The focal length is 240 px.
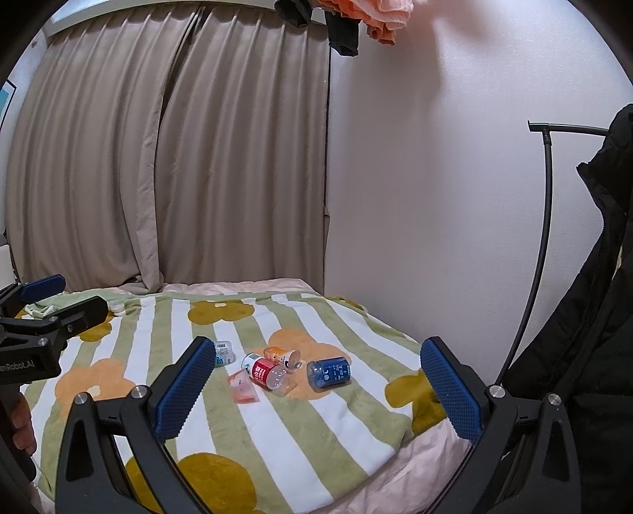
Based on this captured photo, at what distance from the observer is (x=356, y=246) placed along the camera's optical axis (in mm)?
1110

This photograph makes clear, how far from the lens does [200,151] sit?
1040 millimetres

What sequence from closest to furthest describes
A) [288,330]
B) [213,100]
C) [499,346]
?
[499,346] → [288,330] → [213,100]

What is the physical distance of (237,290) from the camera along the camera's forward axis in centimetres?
112.2

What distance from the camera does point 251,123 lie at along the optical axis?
1.115 m

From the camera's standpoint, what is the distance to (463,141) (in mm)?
558

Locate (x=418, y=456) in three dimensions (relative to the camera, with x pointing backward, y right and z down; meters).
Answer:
(-0.325, 0.190, 0.350)

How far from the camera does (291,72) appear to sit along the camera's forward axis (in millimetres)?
1093

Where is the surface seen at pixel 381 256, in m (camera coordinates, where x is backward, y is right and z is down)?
(-0.954, 0.262, -0.052)

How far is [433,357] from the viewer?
3.91 inches

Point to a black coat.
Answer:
[586, 316]

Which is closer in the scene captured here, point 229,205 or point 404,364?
point 404,364

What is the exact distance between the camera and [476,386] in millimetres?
71

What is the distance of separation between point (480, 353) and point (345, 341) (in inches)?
16.14

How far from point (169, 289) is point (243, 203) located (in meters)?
0.584

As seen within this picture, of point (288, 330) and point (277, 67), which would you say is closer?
point (288, 330)

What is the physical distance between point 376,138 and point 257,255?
848 mm

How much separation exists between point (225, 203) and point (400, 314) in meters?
0.978
